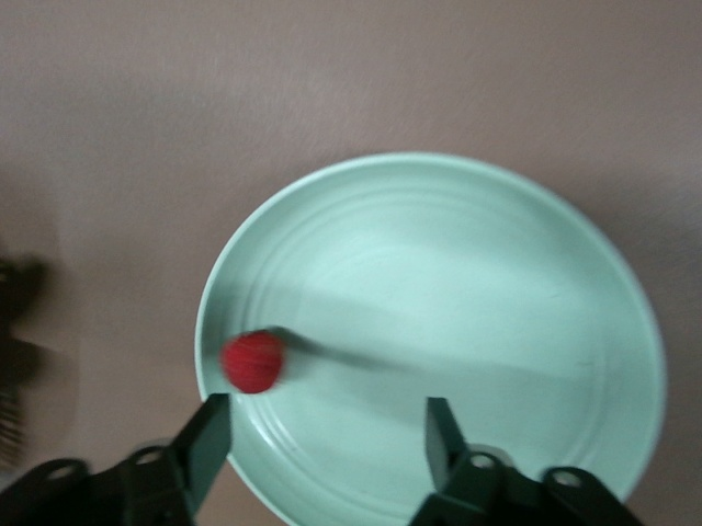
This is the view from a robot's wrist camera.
Query: right of the claw: the plate located at (462, 275)?
A. No
B. Yes
Result: B
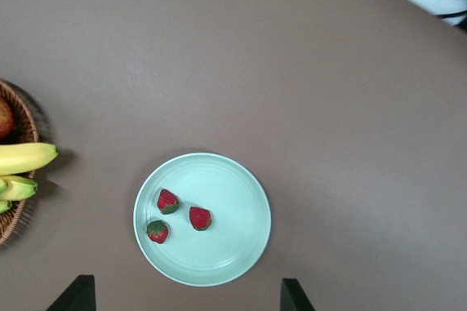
Query: right of the claw: the plate located at (223, 259)?
A. No
B. Yes
Result: B
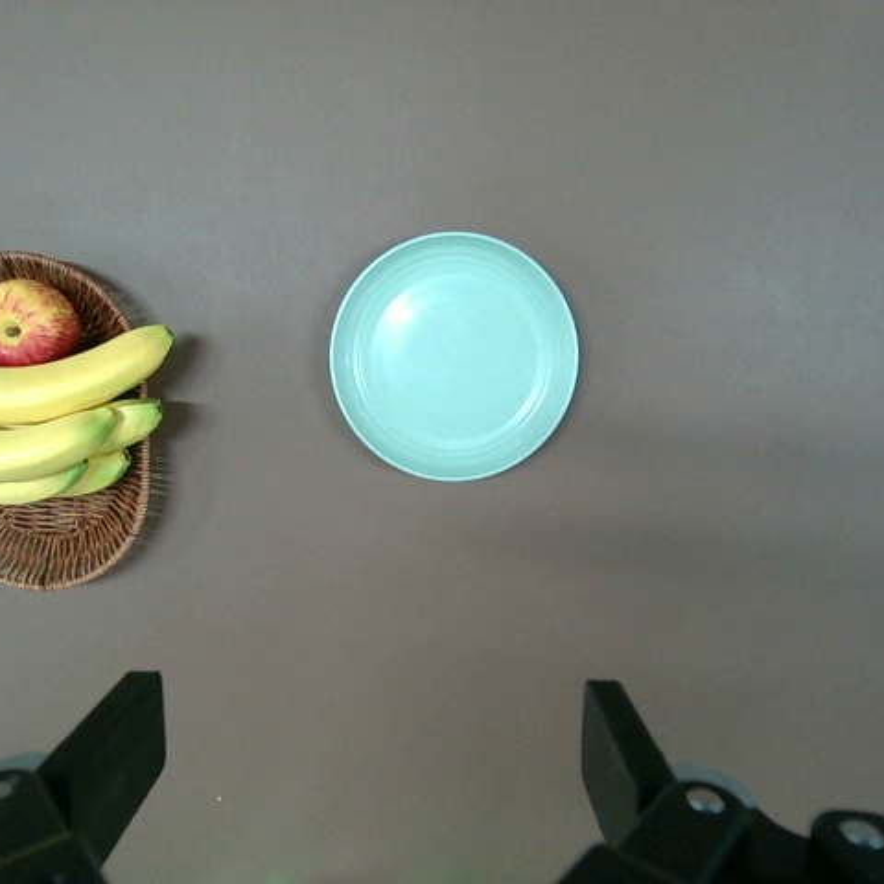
Query: right of the claw: the plate located at (455, 354)?
A. Yes
B. No
Result: A
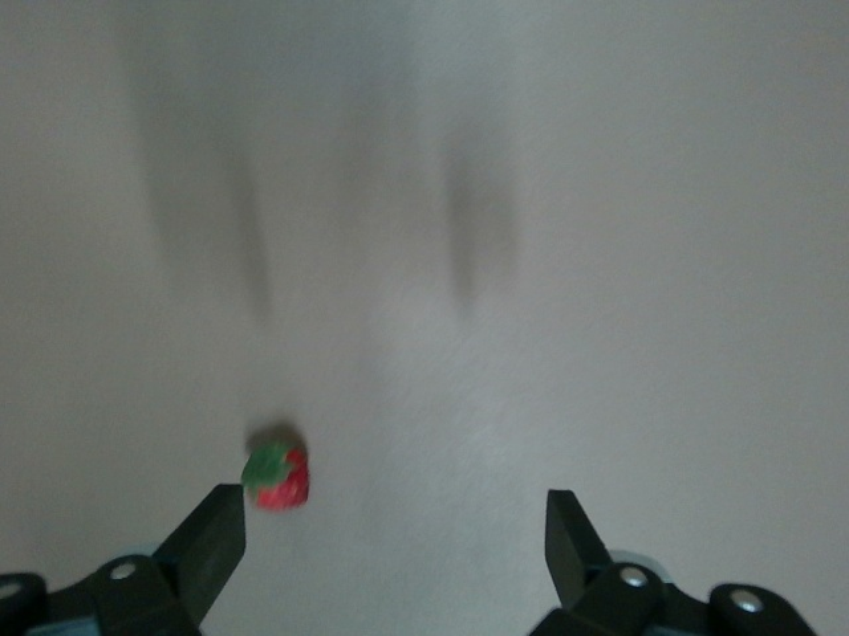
Query: right of the claw: the lone strawberry located at (277, 473)?
A. Yes
B. No
Result: B
